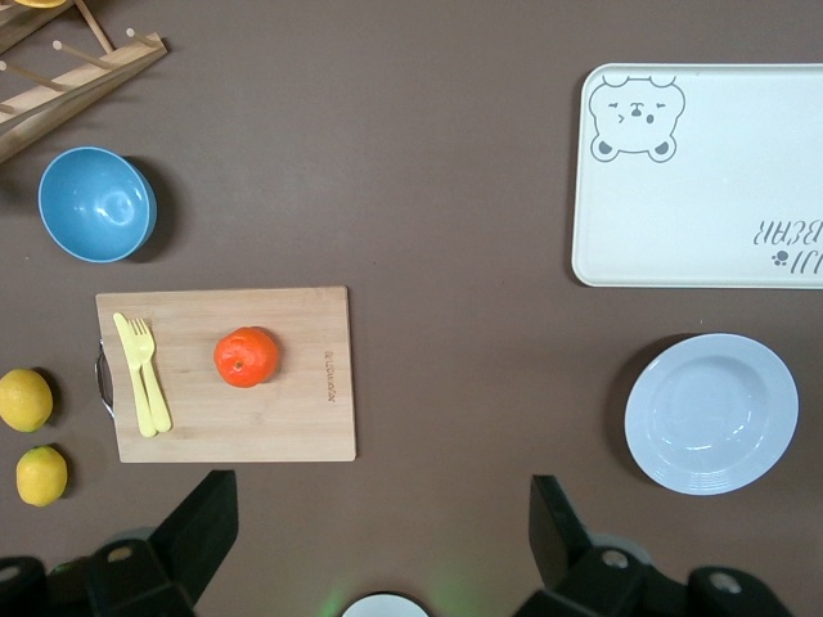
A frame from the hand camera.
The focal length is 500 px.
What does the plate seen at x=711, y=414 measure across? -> Looks like 22 cm.
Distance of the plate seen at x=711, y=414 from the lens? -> Approximately 67 cm.
